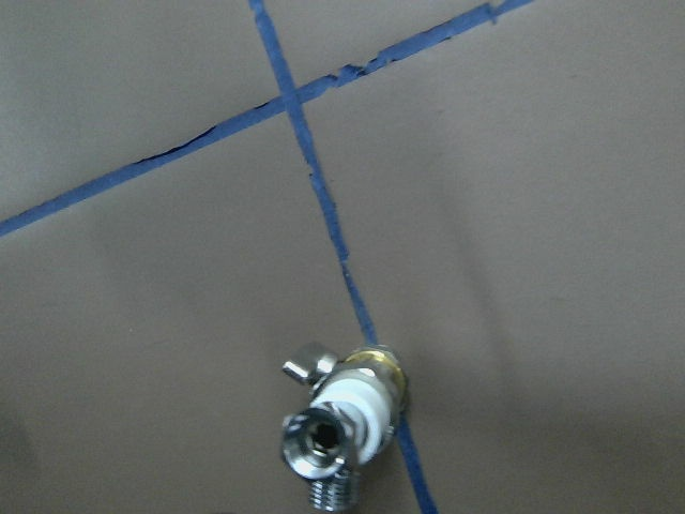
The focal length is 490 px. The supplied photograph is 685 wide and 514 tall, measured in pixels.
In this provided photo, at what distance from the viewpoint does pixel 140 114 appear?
0.301 m

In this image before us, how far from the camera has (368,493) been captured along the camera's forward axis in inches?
11.07

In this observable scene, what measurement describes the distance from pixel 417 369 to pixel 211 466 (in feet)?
0.463

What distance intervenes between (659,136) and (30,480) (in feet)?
1.413

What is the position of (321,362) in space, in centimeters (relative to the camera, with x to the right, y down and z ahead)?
(-1.2, 6.2, 28.4)

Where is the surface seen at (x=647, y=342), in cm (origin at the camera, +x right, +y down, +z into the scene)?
(15.6, 4.4, 25.2)

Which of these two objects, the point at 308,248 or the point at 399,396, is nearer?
the point at 399,396

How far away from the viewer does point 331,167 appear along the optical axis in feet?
0.922

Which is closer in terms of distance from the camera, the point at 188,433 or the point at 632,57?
the point at 632,57

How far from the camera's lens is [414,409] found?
0.906 feet

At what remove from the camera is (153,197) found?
0.303 metres

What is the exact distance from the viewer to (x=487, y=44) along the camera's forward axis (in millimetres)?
261

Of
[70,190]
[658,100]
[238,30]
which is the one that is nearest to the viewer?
[658,100]

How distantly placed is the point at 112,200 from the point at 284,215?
11.2 cm

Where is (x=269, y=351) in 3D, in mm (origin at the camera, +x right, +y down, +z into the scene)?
(-43, 57, 292)

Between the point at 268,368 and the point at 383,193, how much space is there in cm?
12.3

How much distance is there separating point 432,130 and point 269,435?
200 mm

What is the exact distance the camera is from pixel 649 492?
0.831 ft

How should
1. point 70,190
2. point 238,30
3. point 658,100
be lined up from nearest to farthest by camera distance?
1. point 658,100
2. point 238,30
3. point 70,190

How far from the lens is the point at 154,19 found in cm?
29.7

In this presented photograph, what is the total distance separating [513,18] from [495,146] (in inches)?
2.62

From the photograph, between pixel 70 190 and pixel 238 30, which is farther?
pixel 70 190

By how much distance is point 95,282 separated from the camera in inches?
12.29
